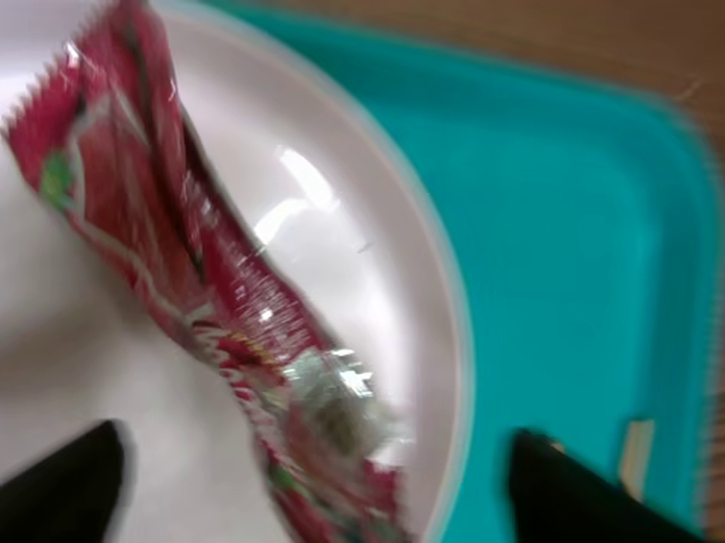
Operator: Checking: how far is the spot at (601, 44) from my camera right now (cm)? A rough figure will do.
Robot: 19 cm
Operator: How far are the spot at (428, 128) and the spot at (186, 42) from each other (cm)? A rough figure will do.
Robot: 8 cm
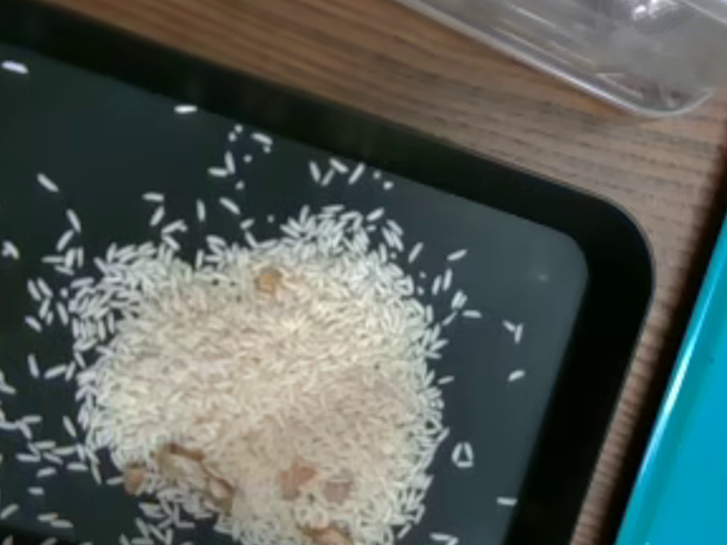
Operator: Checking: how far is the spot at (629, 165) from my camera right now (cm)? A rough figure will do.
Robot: 28 cm
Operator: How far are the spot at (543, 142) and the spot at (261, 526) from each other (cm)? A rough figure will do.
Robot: 16 cm
